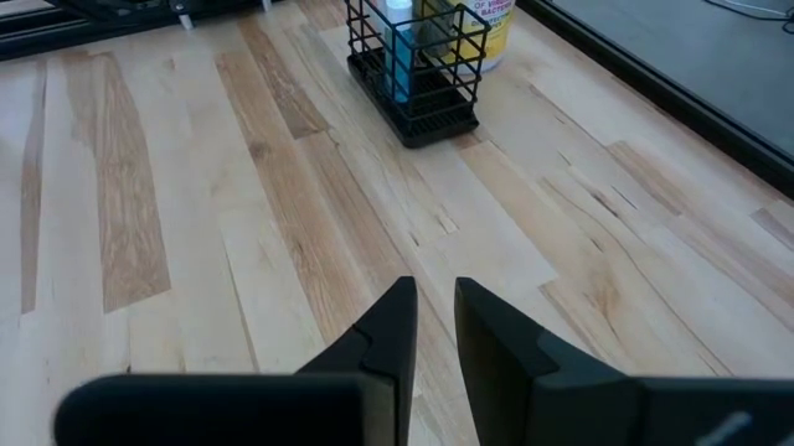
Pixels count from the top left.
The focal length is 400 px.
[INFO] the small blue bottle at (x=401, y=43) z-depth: 36 centimetres
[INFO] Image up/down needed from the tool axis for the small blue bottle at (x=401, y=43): Up
